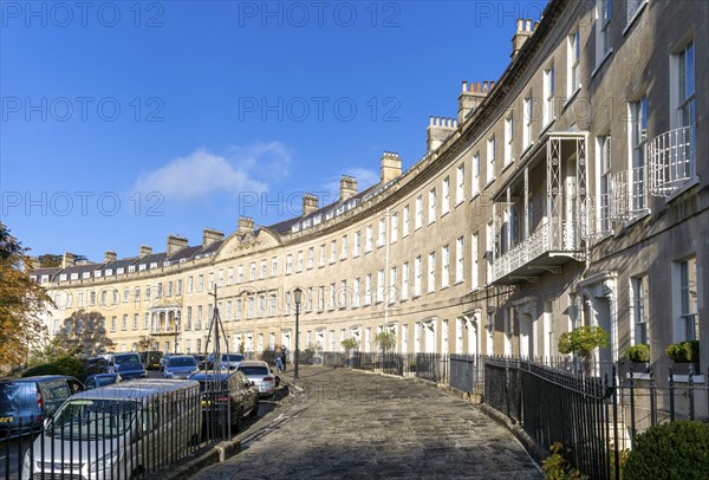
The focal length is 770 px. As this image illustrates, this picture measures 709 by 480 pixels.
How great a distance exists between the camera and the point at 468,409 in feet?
71.7

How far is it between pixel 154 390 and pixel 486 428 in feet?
24.8

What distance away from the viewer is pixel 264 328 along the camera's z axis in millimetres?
72500

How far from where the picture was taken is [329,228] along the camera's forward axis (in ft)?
199

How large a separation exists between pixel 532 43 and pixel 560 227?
832 centimetres

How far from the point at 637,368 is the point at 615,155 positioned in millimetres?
5175

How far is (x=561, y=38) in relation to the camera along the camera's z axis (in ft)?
75.6

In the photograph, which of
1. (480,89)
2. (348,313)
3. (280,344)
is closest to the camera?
(480,89)

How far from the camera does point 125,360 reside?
156 ft

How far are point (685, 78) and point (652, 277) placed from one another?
12.8 feet

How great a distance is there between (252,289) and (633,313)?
60.0m

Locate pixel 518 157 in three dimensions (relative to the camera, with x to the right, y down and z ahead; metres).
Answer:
(5.89, -2.96, 27.83)

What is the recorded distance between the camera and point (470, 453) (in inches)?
577

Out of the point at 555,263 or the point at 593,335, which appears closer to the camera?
the point at 593,335

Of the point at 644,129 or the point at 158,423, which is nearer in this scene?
the point at 158,423

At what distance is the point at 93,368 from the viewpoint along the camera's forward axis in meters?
46.7

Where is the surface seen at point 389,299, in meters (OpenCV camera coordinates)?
(2.15, 3.68, 47.69)

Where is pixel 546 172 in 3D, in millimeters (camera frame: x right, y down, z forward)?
(5786, -2047, 23281)

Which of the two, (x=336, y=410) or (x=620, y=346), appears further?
(x=336, y=410)

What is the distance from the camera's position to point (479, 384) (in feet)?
80.7

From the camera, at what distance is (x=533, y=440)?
14.1m

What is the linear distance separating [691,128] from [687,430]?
869 cm

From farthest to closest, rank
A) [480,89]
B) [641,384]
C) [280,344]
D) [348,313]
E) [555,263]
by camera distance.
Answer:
[280,344], [348,313], [480,89], [555,263], [641,384]
